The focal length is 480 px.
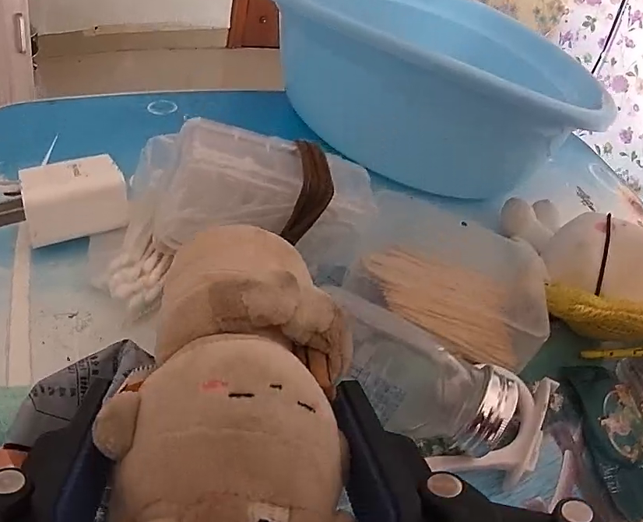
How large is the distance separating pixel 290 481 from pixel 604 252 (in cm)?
19.7

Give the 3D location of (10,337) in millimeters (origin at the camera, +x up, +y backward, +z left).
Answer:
(-30, -153, 117)

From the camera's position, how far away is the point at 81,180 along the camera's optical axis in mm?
179

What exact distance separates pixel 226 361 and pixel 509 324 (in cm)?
13.7

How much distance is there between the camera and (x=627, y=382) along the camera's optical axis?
224 mm

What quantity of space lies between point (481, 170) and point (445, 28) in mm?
194

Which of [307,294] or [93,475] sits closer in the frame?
[93,475]

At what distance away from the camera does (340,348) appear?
0.122m

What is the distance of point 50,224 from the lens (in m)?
0.173

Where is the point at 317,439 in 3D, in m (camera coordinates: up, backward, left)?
(-0.035, -0.090, 0.000)

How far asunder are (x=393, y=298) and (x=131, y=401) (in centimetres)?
13.5

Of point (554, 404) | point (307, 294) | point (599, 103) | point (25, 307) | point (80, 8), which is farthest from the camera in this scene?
point (80, 8)

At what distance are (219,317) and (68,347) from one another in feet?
0.301

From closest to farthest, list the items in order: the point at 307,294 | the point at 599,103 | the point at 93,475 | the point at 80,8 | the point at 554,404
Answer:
the point at 93,475 → the point at 307,294 → the point at 554,404 → the point at 599,103 → the point at 80,8

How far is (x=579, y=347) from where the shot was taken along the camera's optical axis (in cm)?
23.2

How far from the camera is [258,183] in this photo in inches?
6.57

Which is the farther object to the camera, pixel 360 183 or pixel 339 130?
pixel 339 130

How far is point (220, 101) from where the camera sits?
312 millimetres

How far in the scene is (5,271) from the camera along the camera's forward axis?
17.3 centimetres

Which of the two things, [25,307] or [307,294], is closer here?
[307,294]

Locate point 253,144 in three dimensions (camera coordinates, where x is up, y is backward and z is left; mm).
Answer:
(43, -172, 24)

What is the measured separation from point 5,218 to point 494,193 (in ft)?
0.904

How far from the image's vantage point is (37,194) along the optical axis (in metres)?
0.166
